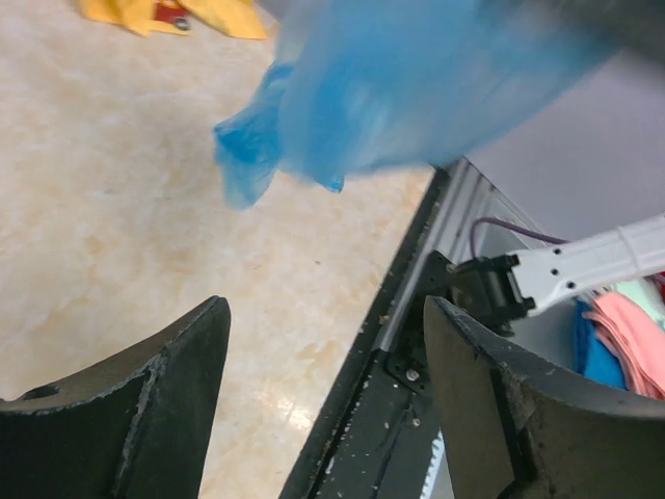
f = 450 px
[request] Depth-wise, which is further back, pixel (175, 195) or pixel (483, 364)?
[reply] pixel (175, 195)
[request] Quick one: pixel (118, 179) nearer the lens than pixel (513, 444)? Yes or no?
[reply] no
[request] i need the depth for pixel (223, 324)
Use mm. No need to be exact. Digits only.
[reply] 139
[request] What's the distance from my viewpoint to pixel (579, 385)? Use mm. No need to be exact. Digits only.
[reply] 79
[request] Judging from the image, how far is pixel (579, 385) from pixel (175, 195)? Use mm. No need to be exact. Digits only.
[reply] 449
[request] I want to know how far pixel (555, 180) is from the camera. Use mm. No need to be exact. Digits only.
[reply] 715
[request] distance from pixel (118, 179) to pixel (223, 324)? Use mm. No need to be exact. Digits only.
[reply] 365
